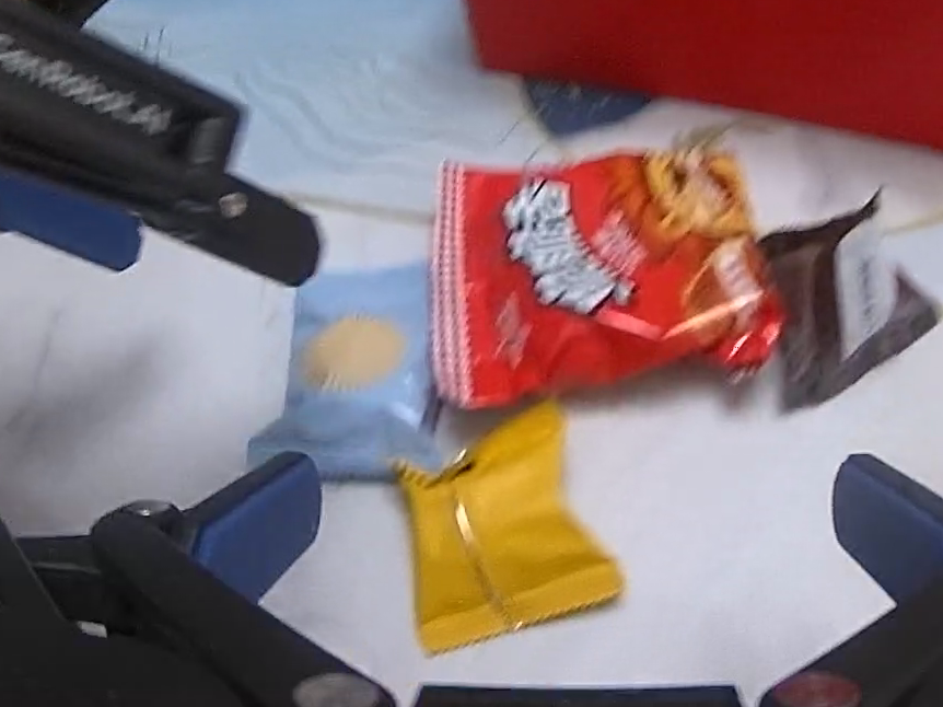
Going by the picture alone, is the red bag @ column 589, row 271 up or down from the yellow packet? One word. up
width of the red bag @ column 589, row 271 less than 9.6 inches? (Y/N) Y
